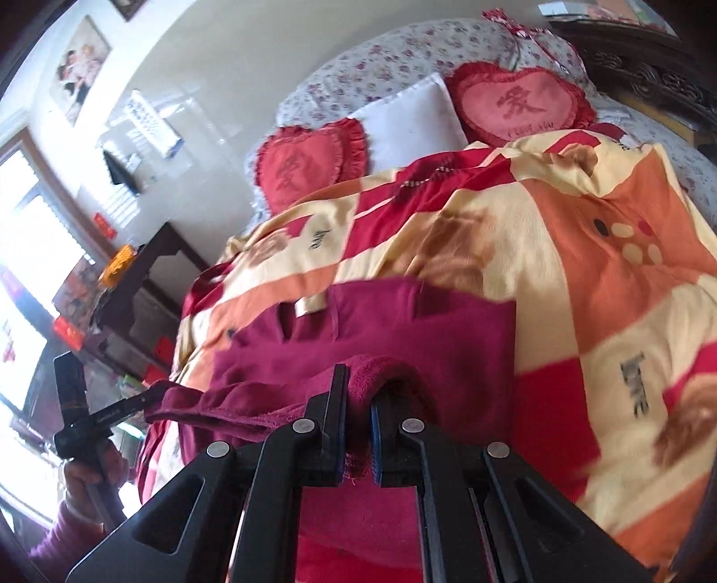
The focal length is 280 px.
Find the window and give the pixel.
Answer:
(28, 224)

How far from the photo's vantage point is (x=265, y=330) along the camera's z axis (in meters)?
0.378

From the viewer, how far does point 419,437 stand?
7.2 cm

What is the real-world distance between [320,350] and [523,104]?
76.3cm

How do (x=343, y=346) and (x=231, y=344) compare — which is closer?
(x=343, y=346)

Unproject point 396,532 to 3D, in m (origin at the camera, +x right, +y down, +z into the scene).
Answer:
(0.031, 0.188, 0.164)

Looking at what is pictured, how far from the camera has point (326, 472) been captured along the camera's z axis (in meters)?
0.065

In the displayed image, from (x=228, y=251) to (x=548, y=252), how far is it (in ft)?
2.295

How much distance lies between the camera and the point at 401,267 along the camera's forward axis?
299 mm

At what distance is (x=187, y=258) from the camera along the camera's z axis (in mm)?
1714

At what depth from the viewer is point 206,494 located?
0.047 metres

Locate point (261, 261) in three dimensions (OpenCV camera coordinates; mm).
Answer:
(-184, -75, 492)

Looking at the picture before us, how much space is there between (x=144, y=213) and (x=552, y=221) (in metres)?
2.189

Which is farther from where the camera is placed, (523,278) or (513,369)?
(523,278)

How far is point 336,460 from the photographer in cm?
6.9

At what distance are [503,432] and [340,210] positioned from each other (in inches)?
17.77

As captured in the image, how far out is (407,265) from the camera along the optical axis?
295mm

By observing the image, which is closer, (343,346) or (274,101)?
(343,346)
